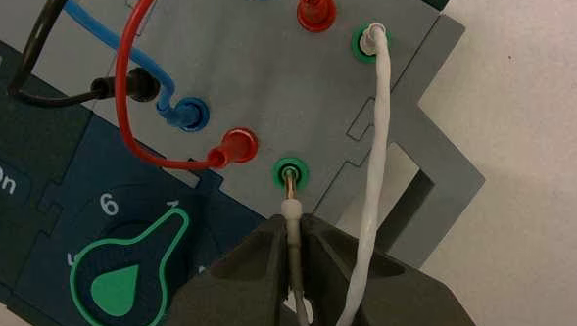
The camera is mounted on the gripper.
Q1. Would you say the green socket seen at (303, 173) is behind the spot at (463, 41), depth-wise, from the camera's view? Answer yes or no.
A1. No.

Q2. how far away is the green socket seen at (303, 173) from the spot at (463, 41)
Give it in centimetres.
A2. Around 13 cm.

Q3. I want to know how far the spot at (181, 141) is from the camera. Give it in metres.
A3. The camera is 0.17 m from the spot at (181, 141).

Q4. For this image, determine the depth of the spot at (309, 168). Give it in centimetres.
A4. About 16 cm.

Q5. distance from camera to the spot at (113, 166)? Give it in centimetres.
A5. Maybe 17 cm.

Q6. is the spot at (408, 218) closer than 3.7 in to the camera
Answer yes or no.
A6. No.

